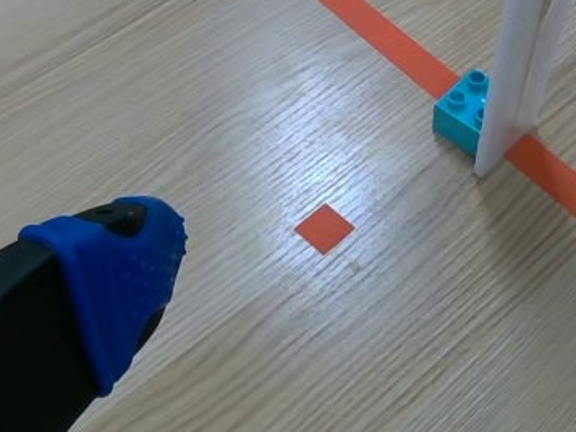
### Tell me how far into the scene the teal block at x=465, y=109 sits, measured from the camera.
approximately 29.1 cm

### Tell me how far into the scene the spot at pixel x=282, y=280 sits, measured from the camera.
approximately 28.3 cm

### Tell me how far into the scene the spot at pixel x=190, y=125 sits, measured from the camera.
approximately 33.1 cm

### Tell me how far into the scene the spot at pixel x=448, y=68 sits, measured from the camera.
approximately 33.0 cm

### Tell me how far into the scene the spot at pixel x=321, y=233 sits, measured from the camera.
approximately 29.2 cm

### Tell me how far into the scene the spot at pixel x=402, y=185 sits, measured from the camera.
approximately 29.9 cm

